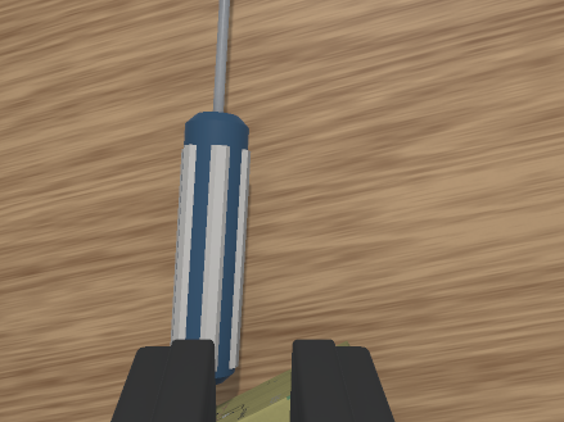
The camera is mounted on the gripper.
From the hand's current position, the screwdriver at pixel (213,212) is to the left.
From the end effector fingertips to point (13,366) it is 11.0 cm.
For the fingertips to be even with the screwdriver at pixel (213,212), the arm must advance 5.1 cm.
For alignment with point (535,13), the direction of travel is right.
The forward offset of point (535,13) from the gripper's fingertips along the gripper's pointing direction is 7.6 cm.
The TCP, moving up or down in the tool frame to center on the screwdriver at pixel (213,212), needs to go 2.1 cm up.
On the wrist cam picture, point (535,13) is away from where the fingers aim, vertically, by 7.2 cm up.
